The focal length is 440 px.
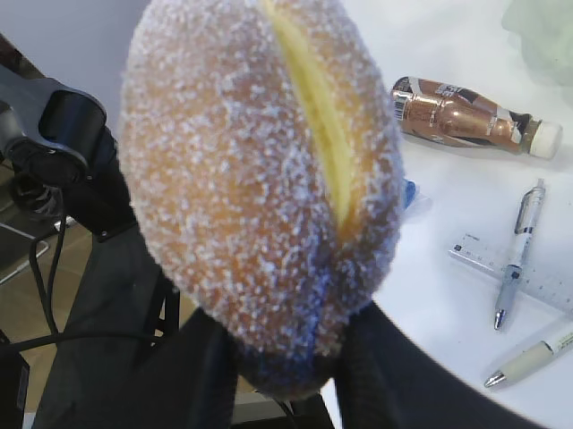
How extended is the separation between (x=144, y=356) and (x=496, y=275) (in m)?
0.384

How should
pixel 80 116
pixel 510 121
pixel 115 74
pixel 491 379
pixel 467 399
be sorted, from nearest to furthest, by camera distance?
pixel 467 399, pixel 491 379, pixel 510 121, pixel 80 116, pixel 115 74

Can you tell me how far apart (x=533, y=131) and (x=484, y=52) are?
0.569 feet

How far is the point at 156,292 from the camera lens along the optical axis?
0.528 metres

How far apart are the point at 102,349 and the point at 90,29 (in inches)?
38.06

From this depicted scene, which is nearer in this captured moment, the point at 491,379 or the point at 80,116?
the point at 491,379

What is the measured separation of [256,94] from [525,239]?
1.217ft

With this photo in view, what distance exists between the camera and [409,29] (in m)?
0.611

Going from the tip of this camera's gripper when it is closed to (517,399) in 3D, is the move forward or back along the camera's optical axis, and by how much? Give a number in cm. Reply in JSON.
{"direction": "forward", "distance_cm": 20.4}

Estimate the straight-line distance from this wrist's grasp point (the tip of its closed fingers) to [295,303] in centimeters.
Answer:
3.7

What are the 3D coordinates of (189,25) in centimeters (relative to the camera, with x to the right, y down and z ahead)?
(-1.9, -3.4, 8.7)

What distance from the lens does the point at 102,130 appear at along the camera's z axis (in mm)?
504

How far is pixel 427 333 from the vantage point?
1.227ft

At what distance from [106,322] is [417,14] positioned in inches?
22.77

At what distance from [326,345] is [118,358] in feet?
1.568

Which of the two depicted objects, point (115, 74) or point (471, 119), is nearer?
point (471, 119)

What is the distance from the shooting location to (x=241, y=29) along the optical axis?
8.5 cm

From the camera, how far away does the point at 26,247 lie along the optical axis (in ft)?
7.100

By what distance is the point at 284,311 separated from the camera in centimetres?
8.5

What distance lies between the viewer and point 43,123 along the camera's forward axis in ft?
1.456

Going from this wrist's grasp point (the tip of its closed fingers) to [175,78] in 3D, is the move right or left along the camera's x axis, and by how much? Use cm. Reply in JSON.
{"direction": "left", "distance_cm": 2.0}

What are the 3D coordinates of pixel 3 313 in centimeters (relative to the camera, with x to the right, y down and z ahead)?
(-126.0, 51.2, 195.6)

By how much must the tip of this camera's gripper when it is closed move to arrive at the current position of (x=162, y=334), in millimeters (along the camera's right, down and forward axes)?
(-152, 142, 417)

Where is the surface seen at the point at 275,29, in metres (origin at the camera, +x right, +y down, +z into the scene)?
(-0.003, -0.033, 0.087)

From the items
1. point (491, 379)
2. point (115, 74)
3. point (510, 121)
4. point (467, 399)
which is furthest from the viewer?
point (115, 74)

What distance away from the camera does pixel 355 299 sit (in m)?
0.091

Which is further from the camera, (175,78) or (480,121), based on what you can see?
(480,121)
